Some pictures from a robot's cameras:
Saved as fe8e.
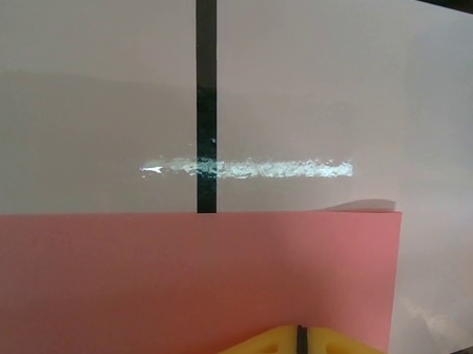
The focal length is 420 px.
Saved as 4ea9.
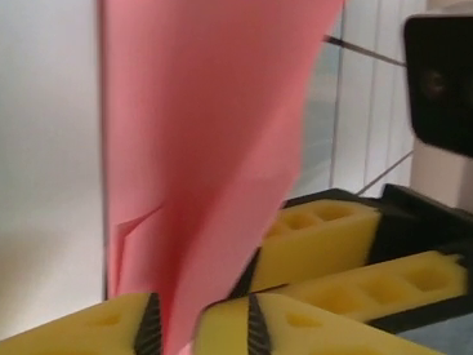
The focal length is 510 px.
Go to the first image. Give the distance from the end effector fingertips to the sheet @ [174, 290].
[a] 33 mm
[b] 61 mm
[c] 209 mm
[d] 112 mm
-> a
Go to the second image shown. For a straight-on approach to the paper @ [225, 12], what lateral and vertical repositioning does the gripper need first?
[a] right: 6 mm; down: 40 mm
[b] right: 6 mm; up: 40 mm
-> b
